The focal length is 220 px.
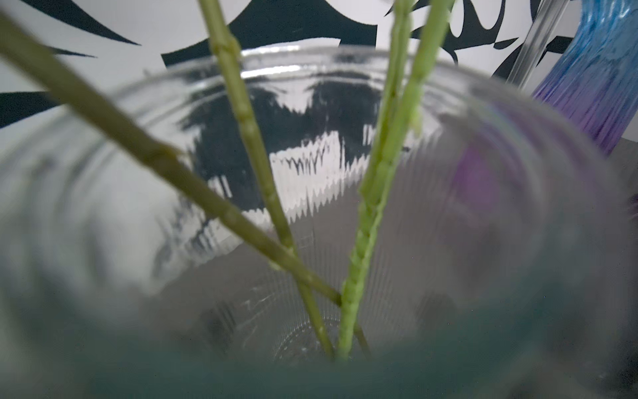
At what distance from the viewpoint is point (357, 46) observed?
0.881 feet

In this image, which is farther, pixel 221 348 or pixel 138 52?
pixel 221 348

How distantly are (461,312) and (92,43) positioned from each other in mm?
345

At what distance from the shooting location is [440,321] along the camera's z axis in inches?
8.25

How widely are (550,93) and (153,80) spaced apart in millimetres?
364

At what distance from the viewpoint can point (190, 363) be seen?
0.081 metres

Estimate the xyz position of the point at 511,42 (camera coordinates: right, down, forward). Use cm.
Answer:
(39.5, -29.8, 47.9)

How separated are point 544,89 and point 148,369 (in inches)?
13.67

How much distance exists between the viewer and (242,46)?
20.1 centimetres

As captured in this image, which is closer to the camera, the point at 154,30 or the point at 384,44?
the point at 154,30

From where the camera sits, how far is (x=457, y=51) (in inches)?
15.31

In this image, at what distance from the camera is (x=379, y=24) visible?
27.4 cm

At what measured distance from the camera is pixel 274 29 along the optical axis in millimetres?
209

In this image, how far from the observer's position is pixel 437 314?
216 millimetres

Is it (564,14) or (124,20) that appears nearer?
(124,20)

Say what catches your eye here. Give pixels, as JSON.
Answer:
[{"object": "vase wall", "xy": [103, 207]}]

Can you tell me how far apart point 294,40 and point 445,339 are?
0.253m

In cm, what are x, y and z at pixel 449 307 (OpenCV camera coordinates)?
(11.4, 10.2, 21.0)
